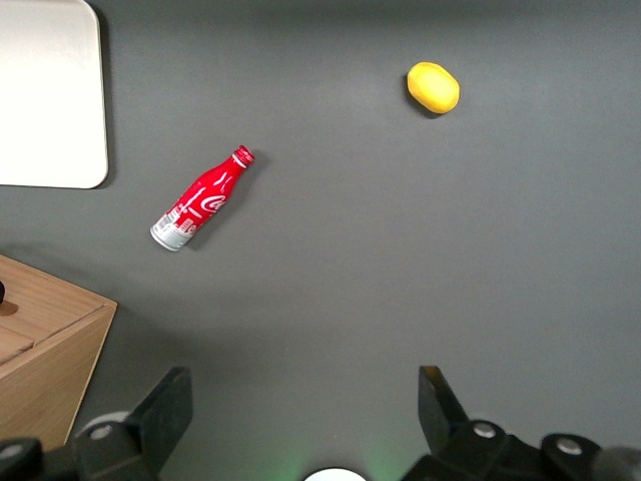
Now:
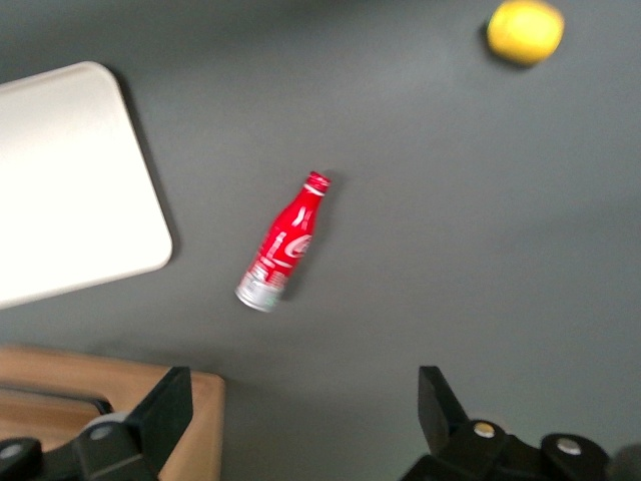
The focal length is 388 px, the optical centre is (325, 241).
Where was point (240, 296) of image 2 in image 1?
[153, 232]
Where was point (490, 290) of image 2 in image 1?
[363, 286]
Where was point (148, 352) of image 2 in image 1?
[57, 262]
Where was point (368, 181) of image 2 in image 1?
[286, 168]
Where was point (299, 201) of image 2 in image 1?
[225, 167]
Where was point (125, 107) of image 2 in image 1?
[100, 45]
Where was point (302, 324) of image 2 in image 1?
[201, 273]
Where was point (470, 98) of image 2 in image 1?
[383, 126]
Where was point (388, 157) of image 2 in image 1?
[307, 154]
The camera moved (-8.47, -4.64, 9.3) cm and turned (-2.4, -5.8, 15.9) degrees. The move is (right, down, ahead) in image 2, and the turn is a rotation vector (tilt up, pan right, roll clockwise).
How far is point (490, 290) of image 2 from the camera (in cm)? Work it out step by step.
Match in image 1: (363, 286)
Lens distortion: small
With the camera's turn undone = (363, 286) rotated by (2.4, 5.8, -15.9) degrees = (411, 253)
Shift in x = 411 − 490 = -79 px
Pixels from centre = 411 − 325 = 86 px
Depth = (focal length × move right − pixels from centre × move ahead) / shift = (388 × (-8.47) − 86 × 9.3) / (-79) = (-3286.36 − 799.8) / (-79) = -4086.16 / (-79) = 51.7 cm
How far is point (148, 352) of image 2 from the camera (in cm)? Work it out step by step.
Match in image 1: (57, 262)
Lens distortion: small
With the camera's turn undone = (57, 262) rotated by (2.4, 5.8, -15.9) degrees = (125, 308)
Shift in y = 308 − 352 = -44 px
Pixels from centre = 308 − 241 = 67 px
Depth = (focal length × move down − pixels from centre × move ahead) / shift = (388 × (-4.64) − 67 × 9.3) / (-44) = (-1800.32 − 623.1) / (-44) = -2423.42 / (-44) = 55.1 cm
